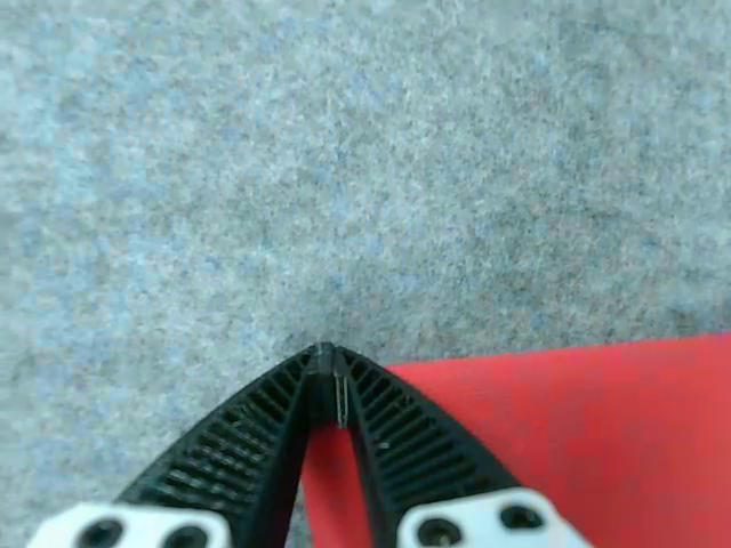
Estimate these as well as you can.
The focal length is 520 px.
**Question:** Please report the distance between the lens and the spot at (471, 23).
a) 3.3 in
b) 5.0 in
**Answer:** b)

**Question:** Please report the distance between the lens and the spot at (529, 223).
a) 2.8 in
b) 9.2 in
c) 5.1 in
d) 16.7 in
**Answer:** c)

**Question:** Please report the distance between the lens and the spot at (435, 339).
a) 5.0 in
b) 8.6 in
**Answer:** a)

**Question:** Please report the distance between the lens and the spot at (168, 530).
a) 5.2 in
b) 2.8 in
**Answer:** b)

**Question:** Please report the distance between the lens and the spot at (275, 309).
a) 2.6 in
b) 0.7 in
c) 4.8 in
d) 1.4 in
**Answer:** c)

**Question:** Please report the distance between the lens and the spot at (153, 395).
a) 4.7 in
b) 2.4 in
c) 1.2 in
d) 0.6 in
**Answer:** a)

